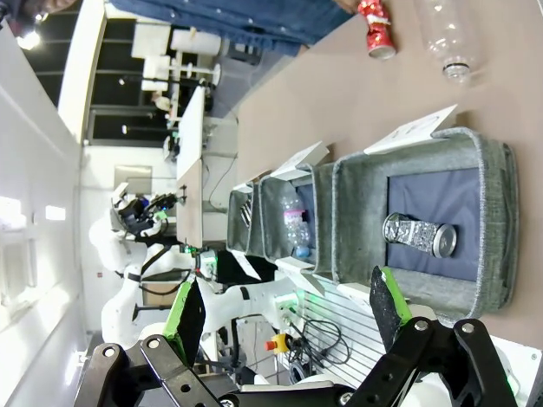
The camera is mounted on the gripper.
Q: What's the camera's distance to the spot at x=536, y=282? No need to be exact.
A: About 28 centimetres.
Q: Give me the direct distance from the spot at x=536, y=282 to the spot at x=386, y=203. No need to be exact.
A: About 30 centimetres.
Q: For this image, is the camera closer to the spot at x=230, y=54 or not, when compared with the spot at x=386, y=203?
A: No.
